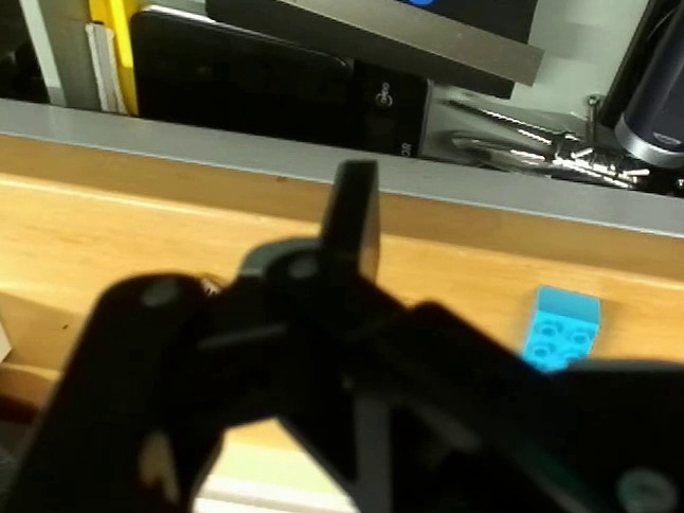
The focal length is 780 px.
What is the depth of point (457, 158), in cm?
53.2
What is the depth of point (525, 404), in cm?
7.9
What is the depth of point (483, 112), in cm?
51.3
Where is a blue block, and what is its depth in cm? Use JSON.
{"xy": [563, 326], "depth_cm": 38.4}
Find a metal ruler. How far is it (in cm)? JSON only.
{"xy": [352, 5], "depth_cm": 45.6}
